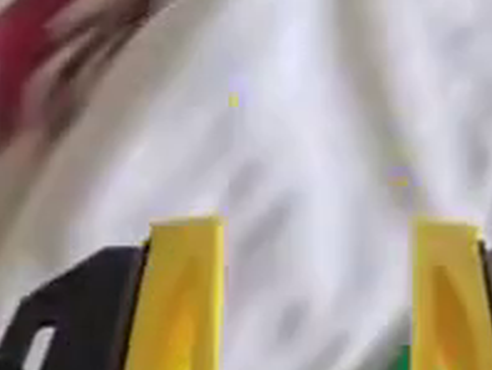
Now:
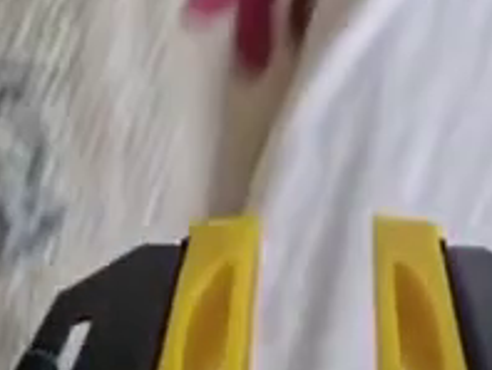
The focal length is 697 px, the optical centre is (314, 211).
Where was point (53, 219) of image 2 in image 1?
out of view
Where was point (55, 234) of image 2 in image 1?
out of view
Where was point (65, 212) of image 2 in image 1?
out of view
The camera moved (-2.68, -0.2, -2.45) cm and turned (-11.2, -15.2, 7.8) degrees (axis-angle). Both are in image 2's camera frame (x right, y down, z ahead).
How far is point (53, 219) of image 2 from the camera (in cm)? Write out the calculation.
In image 1: out of view, so can't triangulate
Depth by eye: about 21.9 cm
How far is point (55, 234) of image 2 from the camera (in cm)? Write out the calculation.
In image 1: out of view, so can't triangulate
Depth by eye: about 21.9 cm
